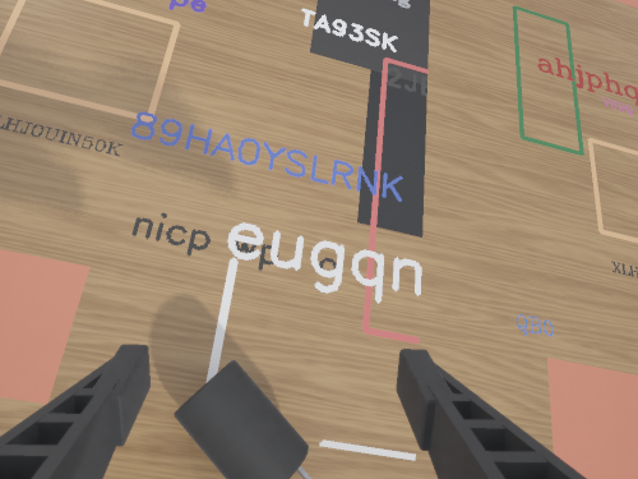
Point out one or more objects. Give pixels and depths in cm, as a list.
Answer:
- plug (248, 440): 16.6 cm

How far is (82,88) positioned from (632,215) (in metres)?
0.318

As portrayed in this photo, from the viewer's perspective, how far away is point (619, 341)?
0.271 meters

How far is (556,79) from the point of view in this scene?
1.095ft

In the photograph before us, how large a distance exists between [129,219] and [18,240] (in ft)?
0.152

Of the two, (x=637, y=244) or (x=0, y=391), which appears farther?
(x=637, y=244)

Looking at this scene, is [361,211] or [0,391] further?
[361,211]

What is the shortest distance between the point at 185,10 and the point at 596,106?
0.874ft

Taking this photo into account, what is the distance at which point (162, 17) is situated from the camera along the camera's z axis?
0.262 m

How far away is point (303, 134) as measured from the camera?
261mm

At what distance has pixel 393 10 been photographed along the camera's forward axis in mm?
314

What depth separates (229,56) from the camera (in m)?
0.265

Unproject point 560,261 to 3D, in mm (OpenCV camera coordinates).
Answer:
(132, 12, 280)

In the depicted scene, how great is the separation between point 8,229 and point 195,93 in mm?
111

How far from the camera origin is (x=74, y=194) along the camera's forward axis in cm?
21.4

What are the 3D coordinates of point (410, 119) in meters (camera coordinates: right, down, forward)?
(0.052, -0.069, 0.286)

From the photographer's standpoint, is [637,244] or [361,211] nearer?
[361,211]

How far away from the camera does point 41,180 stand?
211mm
